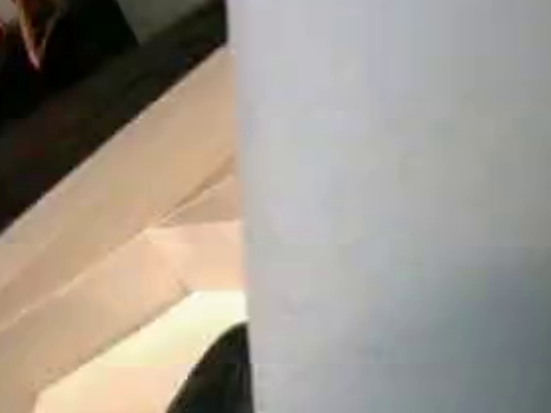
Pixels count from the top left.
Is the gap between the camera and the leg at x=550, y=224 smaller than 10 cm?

yes

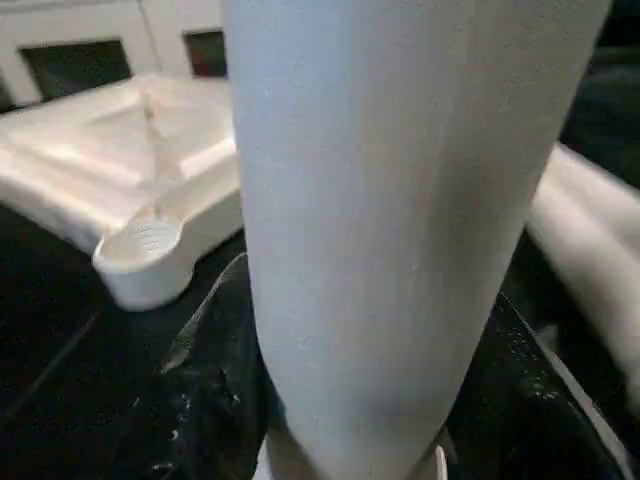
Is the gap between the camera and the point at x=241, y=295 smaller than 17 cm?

yes

